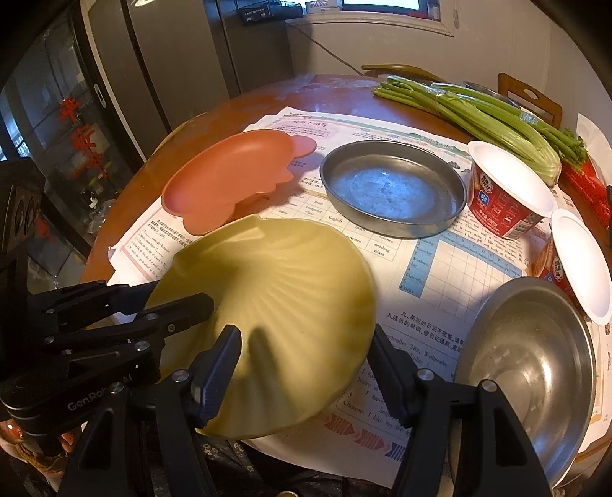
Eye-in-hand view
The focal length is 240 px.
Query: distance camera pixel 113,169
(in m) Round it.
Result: Around 1.19 m.
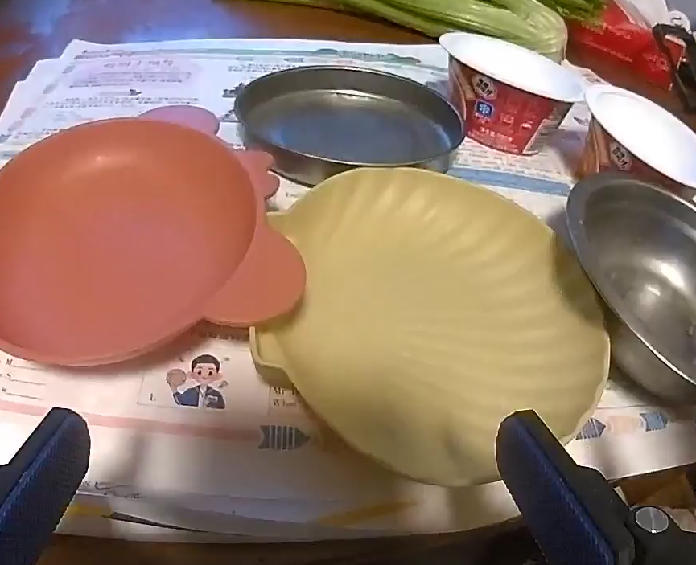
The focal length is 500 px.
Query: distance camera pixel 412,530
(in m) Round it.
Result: Around 0.16 m.
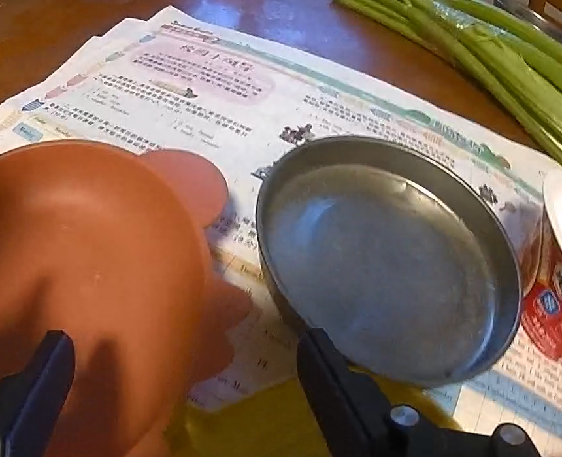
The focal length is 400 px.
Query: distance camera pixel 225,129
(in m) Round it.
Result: Around 0.23 m.
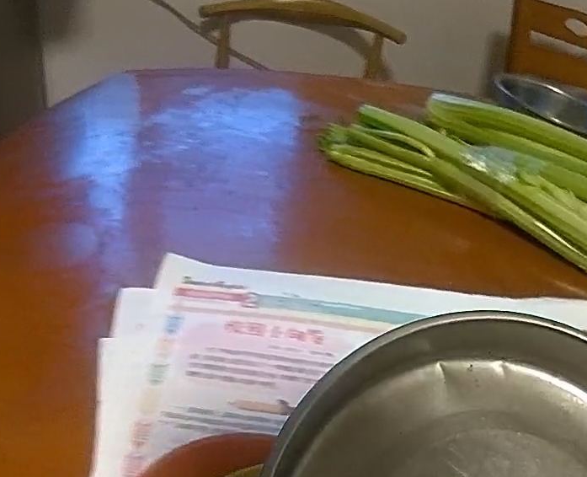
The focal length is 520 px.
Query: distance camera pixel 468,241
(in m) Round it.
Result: Around 0.43 m.
